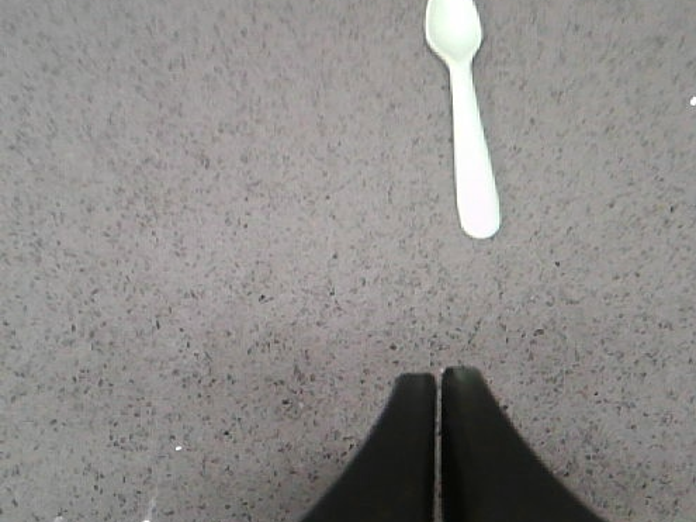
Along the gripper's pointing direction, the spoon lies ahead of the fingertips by 316 mm.
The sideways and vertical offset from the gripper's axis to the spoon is 15 mm to the right and 46 mm up.
